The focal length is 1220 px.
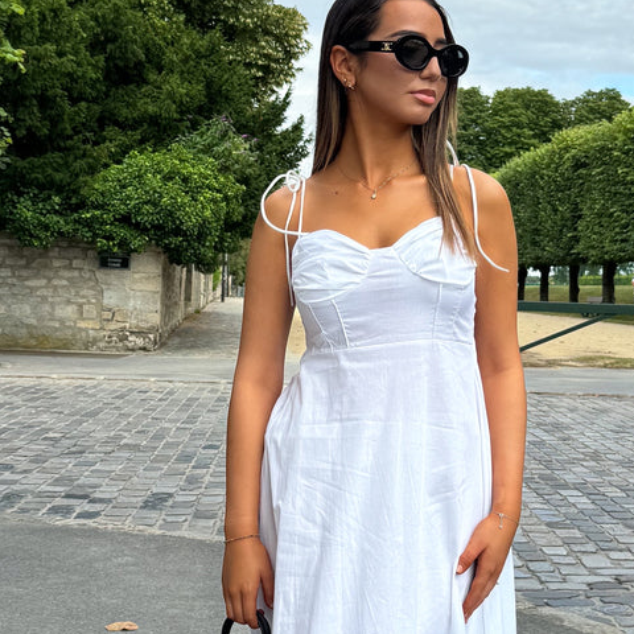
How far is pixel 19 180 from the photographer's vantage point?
68.7 ft

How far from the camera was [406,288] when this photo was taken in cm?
217

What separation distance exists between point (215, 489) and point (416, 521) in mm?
6279

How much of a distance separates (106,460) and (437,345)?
25.2 ft

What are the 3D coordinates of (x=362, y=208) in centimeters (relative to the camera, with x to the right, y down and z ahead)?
(8, -20, 226)

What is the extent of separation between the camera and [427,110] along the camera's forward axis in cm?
224

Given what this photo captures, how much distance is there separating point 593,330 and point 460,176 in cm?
3249

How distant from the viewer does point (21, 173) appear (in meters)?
20.8

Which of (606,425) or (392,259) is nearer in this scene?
(392,259)

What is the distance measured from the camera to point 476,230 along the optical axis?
225cm

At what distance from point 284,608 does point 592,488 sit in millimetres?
6936

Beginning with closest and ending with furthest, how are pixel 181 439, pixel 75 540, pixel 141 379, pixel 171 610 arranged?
1. pixel 171 610
2. pixel 75 540
3. pixel 181 439
4. pixel 141 379

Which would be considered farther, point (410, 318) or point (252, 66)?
point (252, 66)

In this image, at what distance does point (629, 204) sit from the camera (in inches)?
1620

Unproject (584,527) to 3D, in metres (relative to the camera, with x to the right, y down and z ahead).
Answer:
(1.65, 1.29, 7.42)

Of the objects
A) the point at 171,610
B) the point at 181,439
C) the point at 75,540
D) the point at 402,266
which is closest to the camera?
the point at 402,266

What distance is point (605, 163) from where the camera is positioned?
43.5m

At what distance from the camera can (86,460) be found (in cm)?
957

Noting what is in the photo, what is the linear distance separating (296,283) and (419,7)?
549 millimetres

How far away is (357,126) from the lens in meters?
2.31

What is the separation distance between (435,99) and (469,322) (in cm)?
41

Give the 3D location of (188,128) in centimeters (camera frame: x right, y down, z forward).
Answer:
(-251, -367, 2422)

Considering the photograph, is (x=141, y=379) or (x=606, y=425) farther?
(x=141, y=379)
